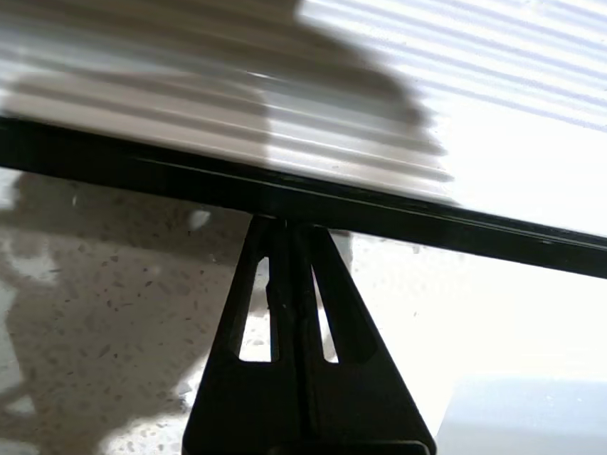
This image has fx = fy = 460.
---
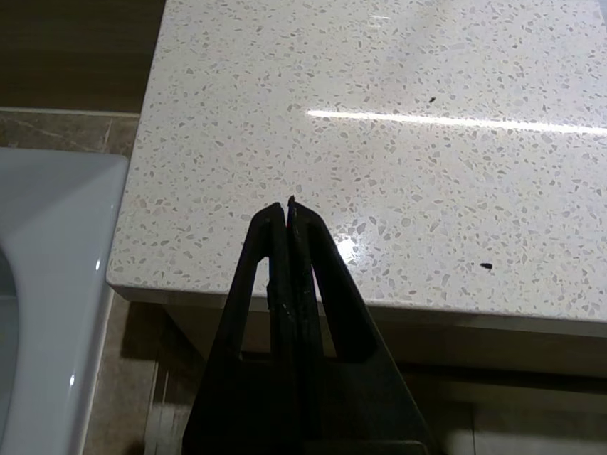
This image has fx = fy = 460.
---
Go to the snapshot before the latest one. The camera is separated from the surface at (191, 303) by 169 millimeters.
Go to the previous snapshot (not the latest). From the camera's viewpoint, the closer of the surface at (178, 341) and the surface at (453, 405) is the surface at (178, 341).
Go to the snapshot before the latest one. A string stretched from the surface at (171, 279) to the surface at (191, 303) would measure 13 millimeters.
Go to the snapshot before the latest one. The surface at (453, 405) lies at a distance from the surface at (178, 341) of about 127 millimeters.
